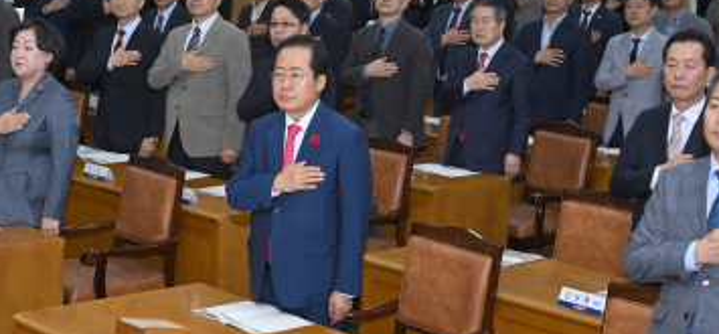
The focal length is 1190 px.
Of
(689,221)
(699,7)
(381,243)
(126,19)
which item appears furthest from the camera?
(699,7)

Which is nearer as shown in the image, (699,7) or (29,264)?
(29,264)

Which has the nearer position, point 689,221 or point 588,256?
point 689,221

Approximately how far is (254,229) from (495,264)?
0.77 metres

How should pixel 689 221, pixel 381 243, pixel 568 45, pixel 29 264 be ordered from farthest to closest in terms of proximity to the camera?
pixel 568 45, pixel 381 243, pixel 29 264, pixel 689 221

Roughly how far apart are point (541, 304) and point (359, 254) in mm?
670

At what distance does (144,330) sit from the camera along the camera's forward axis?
313 cm

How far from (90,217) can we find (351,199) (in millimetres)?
2462

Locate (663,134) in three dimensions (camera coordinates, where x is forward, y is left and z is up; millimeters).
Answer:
(4122, -1034, 110)

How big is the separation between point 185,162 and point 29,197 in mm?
1851

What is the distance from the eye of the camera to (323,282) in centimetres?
371

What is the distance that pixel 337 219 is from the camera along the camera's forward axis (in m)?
3.71

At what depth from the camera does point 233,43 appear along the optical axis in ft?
20.5

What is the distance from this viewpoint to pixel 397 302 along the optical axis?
13.2 feet

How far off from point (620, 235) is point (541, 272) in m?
0.36

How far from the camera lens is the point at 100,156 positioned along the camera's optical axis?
6055mm

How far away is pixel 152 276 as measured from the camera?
191 inches

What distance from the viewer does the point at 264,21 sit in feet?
28.4

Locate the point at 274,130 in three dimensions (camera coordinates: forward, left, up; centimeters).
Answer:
(375, 27, 12)

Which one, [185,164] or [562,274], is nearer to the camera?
[562,274]

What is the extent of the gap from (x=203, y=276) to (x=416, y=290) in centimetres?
147

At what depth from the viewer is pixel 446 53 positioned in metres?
8.89

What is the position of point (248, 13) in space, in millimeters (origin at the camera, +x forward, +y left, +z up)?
(9112, 858, 1185)
